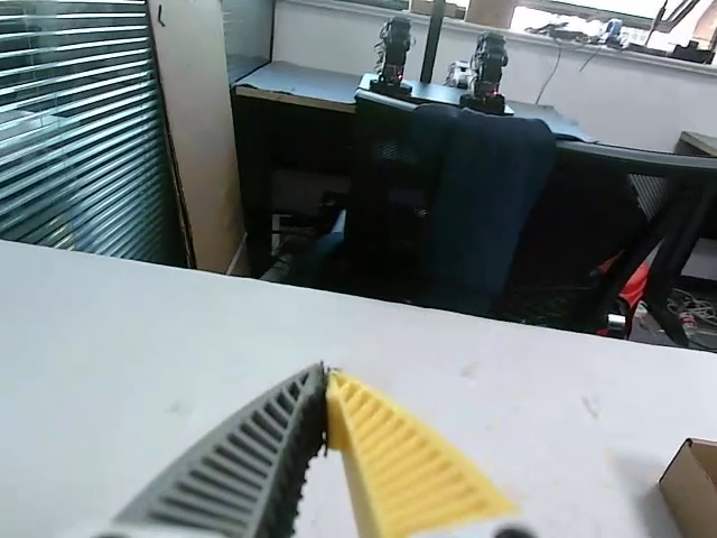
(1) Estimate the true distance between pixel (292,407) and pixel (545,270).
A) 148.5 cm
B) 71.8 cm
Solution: B
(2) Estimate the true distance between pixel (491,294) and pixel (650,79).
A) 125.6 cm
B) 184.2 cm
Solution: B
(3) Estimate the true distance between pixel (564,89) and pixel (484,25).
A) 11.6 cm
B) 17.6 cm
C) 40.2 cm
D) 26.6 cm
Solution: C
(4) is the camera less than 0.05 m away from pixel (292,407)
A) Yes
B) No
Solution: B
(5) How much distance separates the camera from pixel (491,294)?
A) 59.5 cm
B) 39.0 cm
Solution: A
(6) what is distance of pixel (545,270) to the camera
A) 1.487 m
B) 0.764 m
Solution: B
